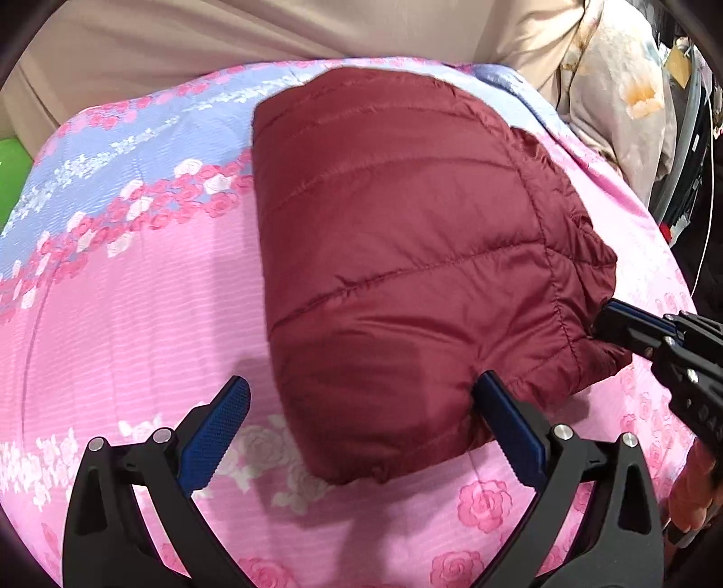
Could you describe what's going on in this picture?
A folded, quilted maroon garment lies on a pink and blue cover patterned with roses. Black gripper fingers with blue pads reach in from the bottom, and another black gripper with part of a hand shows at the right. Beige fabric runs along the back, with some hanging cloth and dark clothes in the upper right.
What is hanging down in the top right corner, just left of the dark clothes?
It is a pale piece of fabric with a soft orange and yellow flower-like print.
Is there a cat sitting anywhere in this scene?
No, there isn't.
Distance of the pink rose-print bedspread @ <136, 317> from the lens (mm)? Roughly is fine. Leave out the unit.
178
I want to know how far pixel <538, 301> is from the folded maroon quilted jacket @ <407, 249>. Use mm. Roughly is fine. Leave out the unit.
73
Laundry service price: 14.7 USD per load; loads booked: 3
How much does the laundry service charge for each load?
The laundry service charges 14.7 USD per load.
